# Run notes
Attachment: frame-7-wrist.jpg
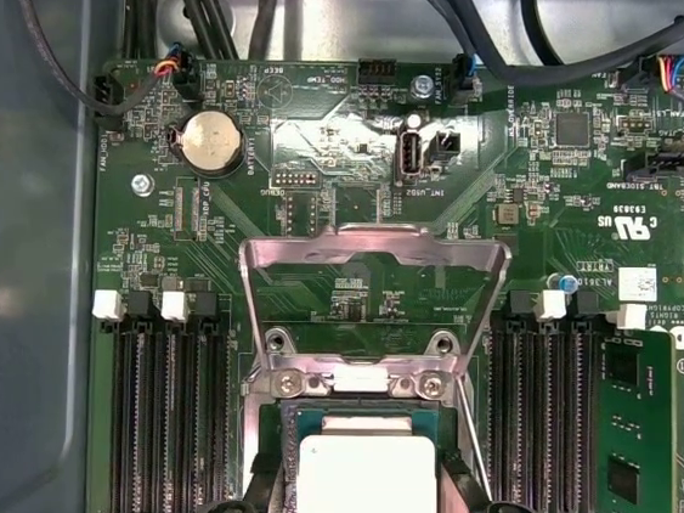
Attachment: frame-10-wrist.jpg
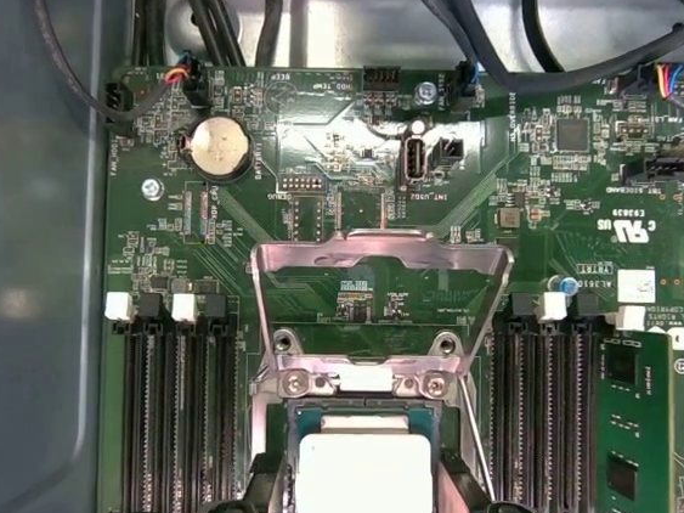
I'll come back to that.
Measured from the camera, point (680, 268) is 16.9 cm away.
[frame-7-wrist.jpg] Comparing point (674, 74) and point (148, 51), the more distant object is point (148, 51).
